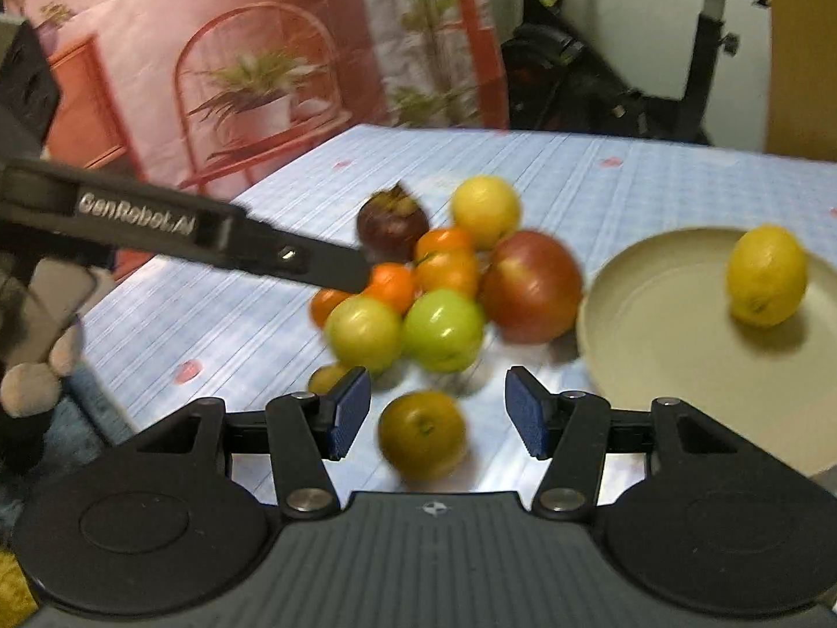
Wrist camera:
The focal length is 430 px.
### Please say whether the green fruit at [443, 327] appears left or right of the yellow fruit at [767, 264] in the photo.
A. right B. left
B

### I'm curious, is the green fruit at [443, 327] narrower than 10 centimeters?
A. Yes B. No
A

